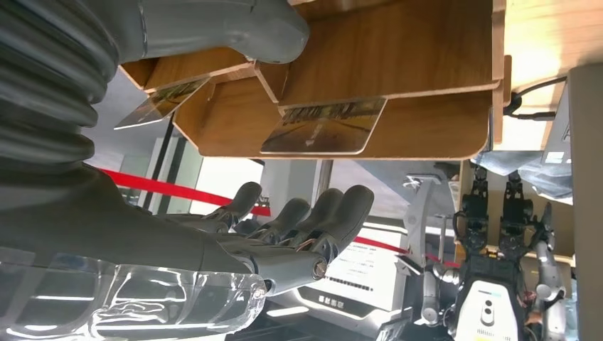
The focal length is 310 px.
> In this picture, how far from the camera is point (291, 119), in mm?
147 millimeters.
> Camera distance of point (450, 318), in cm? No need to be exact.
171 centimeters.
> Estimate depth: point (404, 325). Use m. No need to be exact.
4.96 meters.
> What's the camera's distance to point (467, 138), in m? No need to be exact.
0.13 meters.
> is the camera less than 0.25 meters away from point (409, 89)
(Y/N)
Y.
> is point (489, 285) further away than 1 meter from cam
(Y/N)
Y.
